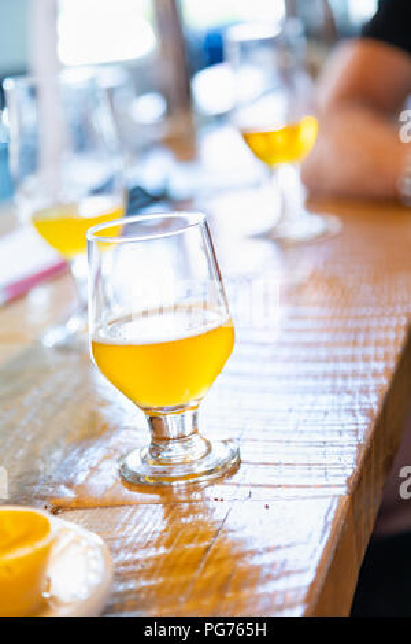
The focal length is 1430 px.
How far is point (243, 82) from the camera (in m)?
1.302
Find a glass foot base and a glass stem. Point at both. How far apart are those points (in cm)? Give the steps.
Glass foot base: at (180, 470), depth: about 71.2 cm
Glass stem: at (176, 439), depth: about 72.8 cm
Offset in the image plane: about 1.5 cm
Depth offset = 72.8 - 71.2 = 1.6 cm
Total distance = sqrt(offset in the image plane^2 + depth offset^2) = sqrt(1.5^2 + 1.6^2) = 2.2 cm
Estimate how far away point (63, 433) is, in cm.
78.9
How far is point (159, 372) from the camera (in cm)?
69.9
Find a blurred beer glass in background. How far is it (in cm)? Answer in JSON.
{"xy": [277, 122], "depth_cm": 123.2}
